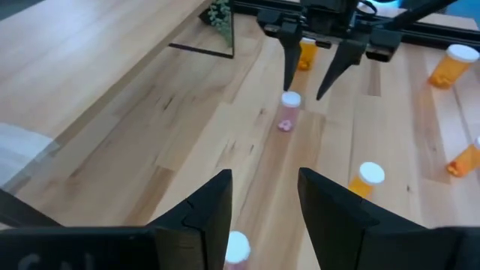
### How far in front of the tool tip does the pink medicine bottle located at x=290, y=97 sit along the approach axis, ignoring sideways offset?
239 mm

### quick check: the pink medicine bottle located at x=290, y=97 left or right of the tool tip
right

